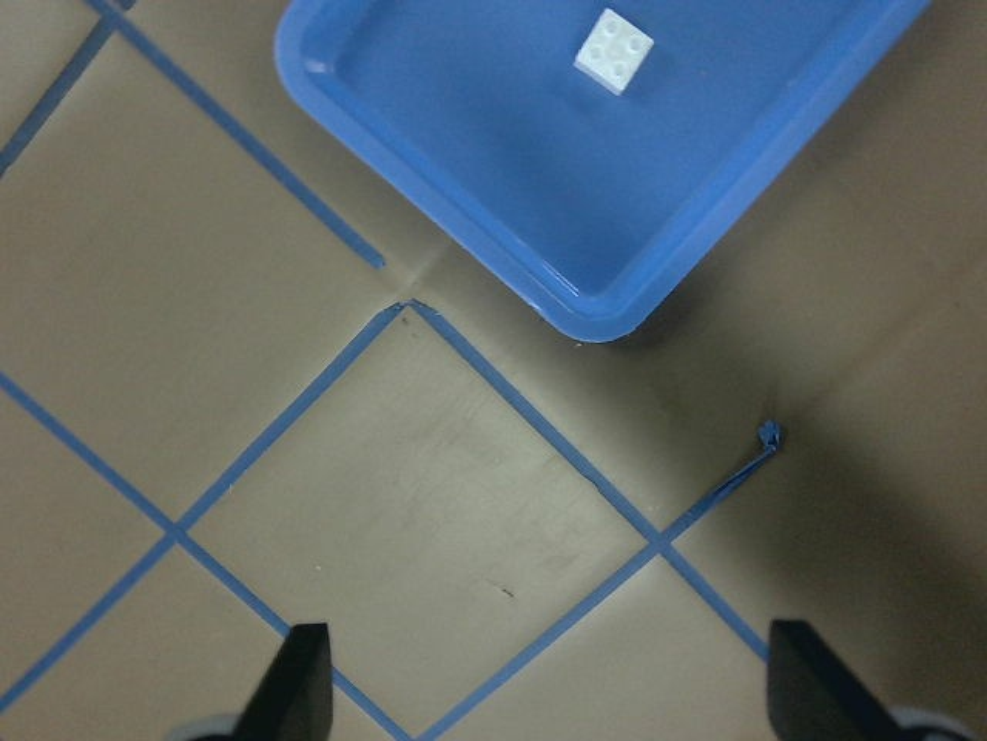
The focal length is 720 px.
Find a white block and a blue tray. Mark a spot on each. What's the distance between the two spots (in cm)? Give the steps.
White block: at (614, 50), depth ~ 40.5 cm
Blue tray: at (588, 193), depth ~ 44.3 cm
Offset across the image ~ 7.3 cm
Depth offset = 44.3 - 40.5 = 3.8 cm
Distance = sqrt(offset across the image**2 + depth offset**2) = sqrt(7.3**2 + 3.8**2) = 8.2 cm
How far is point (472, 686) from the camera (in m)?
0.521
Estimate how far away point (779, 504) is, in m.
0.482
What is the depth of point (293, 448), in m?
0.489
